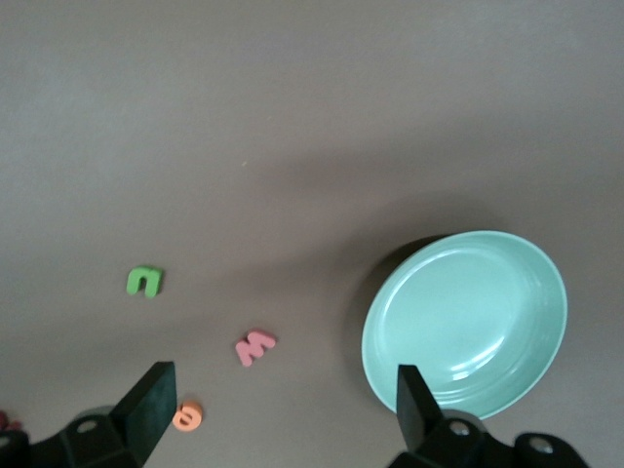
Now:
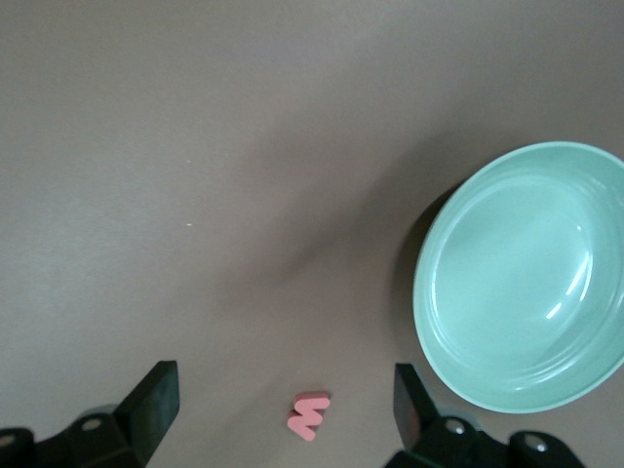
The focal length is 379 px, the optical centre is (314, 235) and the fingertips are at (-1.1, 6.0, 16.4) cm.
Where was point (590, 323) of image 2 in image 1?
[484, 379]
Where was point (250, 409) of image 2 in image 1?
[213, 322]
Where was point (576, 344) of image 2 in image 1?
[467, 390]
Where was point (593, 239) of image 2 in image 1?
[514, 321]
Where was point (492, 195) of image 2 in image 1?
[458, 256]
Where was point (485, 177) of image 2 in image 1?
[458, 241]
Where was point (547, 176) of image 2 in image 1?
[504, 259]
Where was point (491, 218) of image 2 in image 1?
[449, 272]
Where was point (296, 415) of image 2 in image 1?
[245, 342]
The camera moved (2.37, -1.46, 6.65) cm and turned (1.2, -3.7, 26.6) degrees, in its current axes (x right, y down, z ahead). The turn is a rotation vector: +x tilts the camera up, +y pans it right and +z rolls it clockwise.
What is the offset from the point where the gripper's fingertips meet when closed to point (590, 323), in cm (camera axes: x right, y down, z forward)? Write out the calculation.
Same point in image 1: (484, 379)
Lens distortion: small
With the camera's turn undone = (484, 379) rotated by (-1.2, 3.7, -26.6) degrees = (566, 292)
Disparity in y = 292 − 323 = -31 px
Pixels from centre = 292 − 235 = 57 px
Depth = (focal length × move down − pixels from centre × move ahead) / disparity = (379 × (-1.46) − 57 × 6.65) / (-31) = (-553.34 − 379.05) / (-31) = -932.39 / (-31) = 30.1 cm
Right of the camera ≈ 22.2 cm
Down from the camera ≈ 7.1 cm
From the fingertips = (right, down, depth) − fingertips = (22.2, 7.1, 30.1) − (-1.1, 6.0, 16.4) = (23.3, 1.1, 13.7) cm
Would closing now pinch that exact spot? no
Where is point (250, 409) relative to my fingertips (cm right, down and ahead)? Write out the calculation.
Same point in image 1: (213, 322)
Lens distortion: small
With the camera's turn undone = (213, 322) rotated by (-1.2, 3.7, -26.6) degrees = (288, 359)
Disparity in y = 359 − 409 = -50 px
Pixels from centre = 359 − 235 = 124 px
Depth = (focal length × move down − pixels from centre × move ahead) / disparity = (379 × (-1.46) − 124 × 6.65) / (-50) = (-553.34 − 824.6) / (-50) = -1377.94 / (-50) = 27.6 cm
Right of the camera = (x − centre x) × depth / focal length = (250 − 314) × 27.6 / 379 = -4.7 cm
Down from the camera = (y − centre y) × depth / focal length = (409 − 235) × 27.6 / 379 = 12.7 cm
From the fingertips = (right, down, depth) − fingertips = (-4.7, 12.7, 27.6) − (-1.1, 6.0, 16.4) = (-3.6, 6.7, 11.2) cm
Would closing now pinch that exact spot? no
